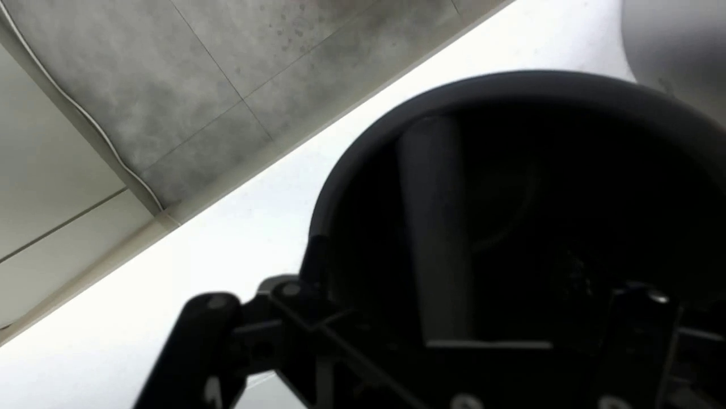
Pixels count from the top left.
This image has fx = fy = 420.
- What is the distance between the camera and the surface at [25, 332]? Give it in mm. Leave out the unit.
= 381
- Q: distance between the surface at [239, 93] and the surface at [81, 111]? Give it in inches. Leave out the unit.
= 17.8
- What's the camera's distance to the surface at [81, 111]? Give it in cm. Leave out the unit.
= 117.5
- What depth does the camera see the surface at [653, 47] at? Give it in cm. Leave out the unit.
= 23.5
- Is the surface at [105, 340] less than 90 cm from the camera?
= yes
